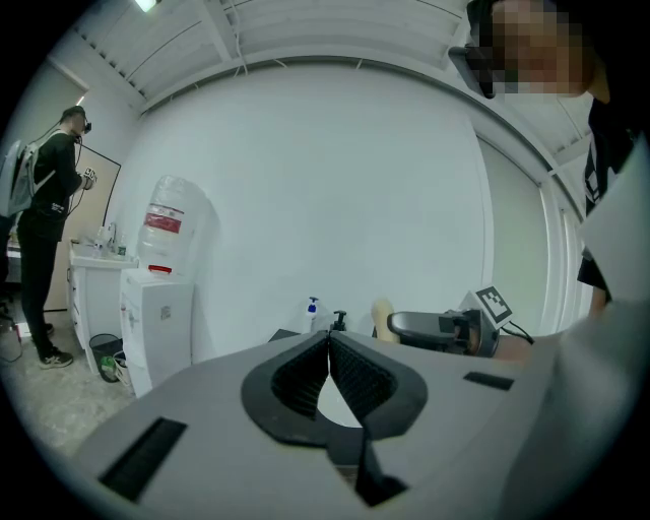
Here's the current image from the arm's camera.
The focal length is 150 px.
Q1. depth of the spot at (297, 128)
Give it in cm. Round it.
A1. About 69 cm.

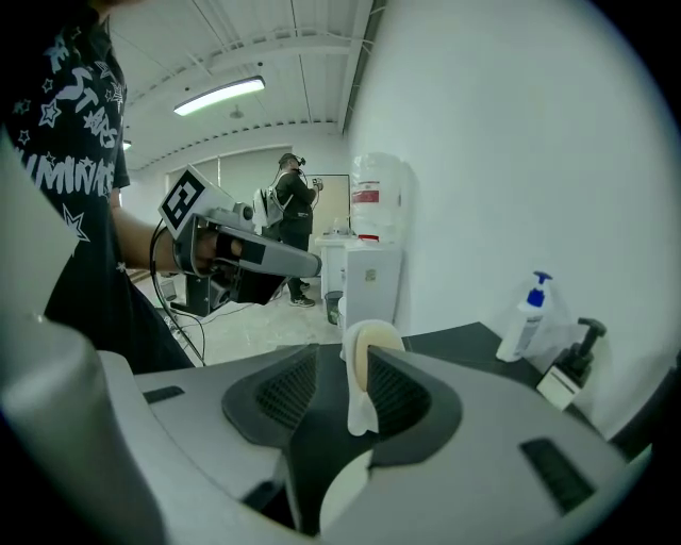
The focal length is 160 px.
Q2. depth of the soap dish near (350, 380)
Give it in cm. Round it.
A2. About 18 cm.

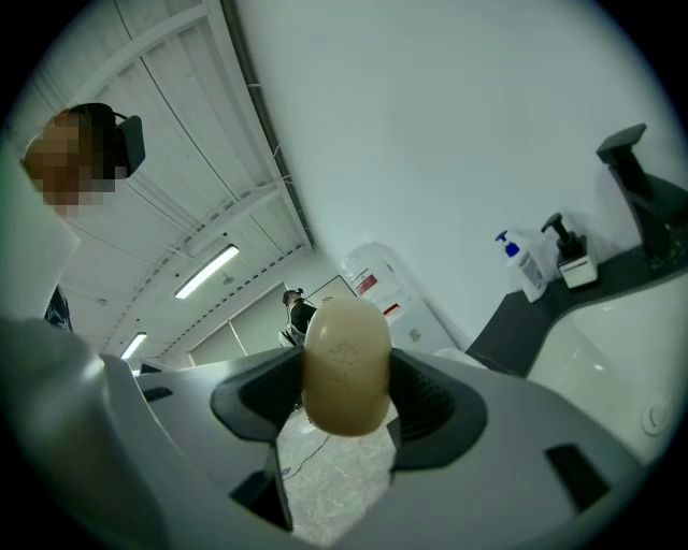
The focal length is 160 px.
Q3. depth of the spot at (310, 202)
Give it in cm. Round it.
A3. About 172 cm.

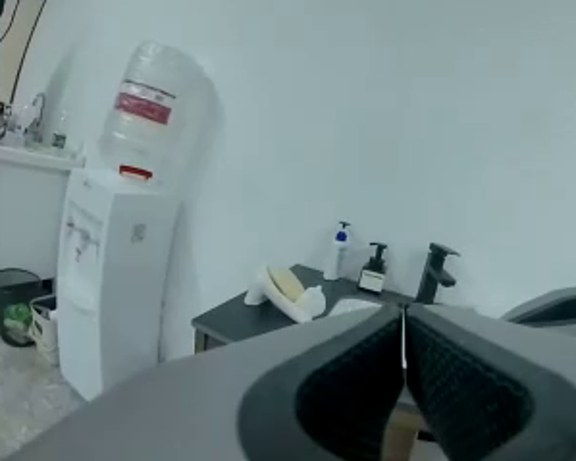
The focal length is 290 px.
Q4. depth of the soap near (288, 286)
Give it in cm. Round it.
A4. About 60 cm.

